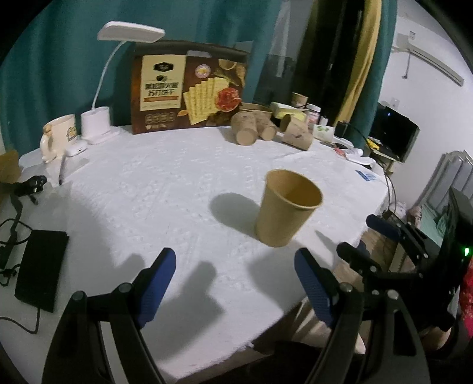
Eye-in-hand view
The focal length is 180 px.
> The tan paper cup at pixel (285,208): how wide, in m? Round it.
About 0.06 metres.
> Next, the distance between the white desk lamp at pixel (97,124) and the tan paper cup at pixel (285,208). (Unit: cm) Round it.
Approximately 49 centimetres.
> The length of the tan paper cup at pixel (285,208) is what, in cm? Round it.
10 centimetres or so.
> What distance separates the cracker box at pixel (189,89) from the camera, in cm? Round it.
Roughly 41 centimetres.
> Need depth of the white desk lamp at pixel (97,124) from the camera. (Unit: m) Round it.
The depth is 0.34 metres.
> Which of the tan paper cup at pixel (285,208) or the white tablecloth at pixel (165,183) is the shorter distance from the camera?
Pretty sure it's the tan paper cup.
